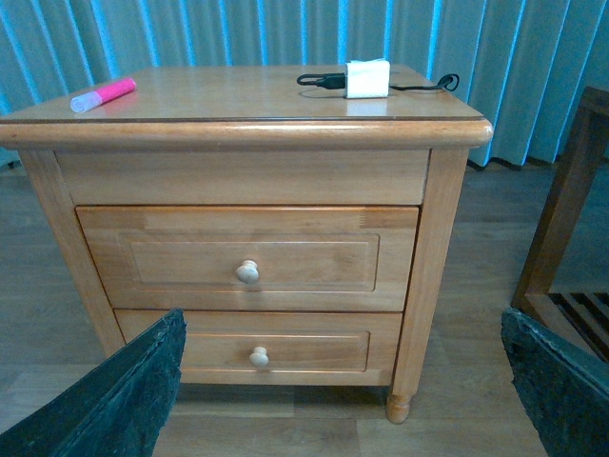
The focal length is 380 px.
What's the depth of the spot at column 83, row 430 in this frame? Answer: 2.5 in
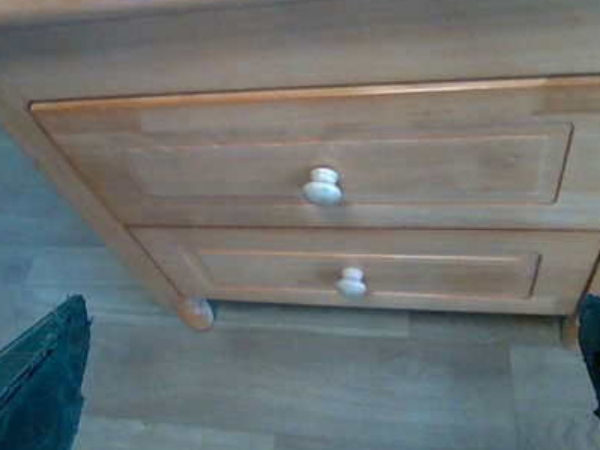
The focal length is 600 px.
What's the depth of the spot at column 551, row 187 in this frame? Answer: 15.0 in
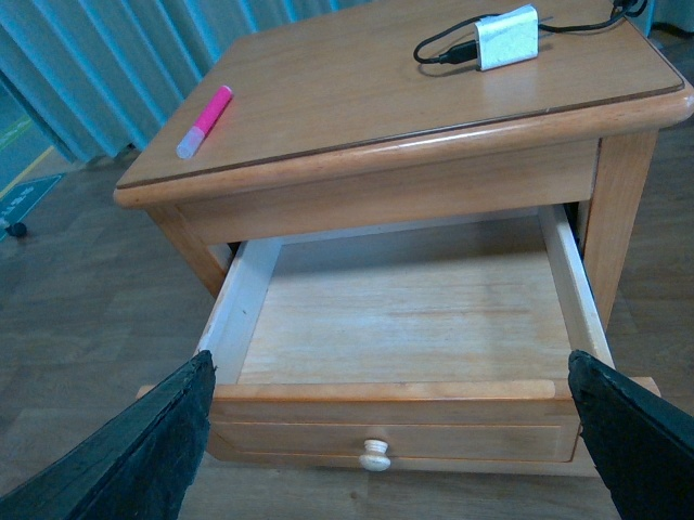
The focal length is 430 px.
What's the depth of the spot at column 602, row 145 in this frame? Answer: 12.5 in
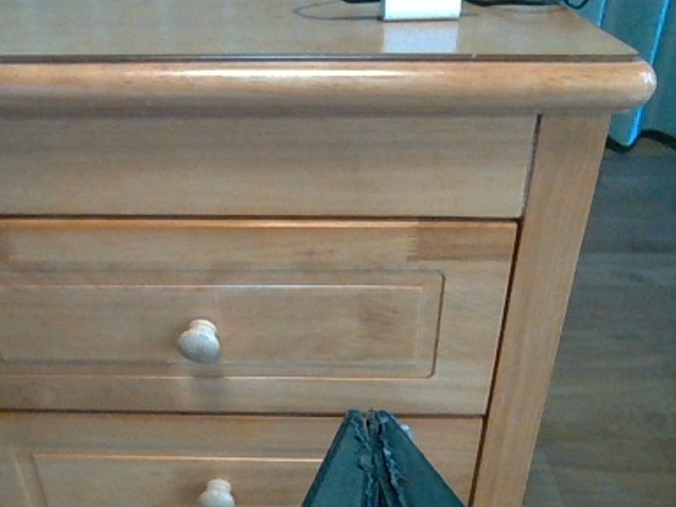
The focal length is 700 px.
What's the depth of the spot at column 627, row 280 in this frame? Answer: 43.3 in
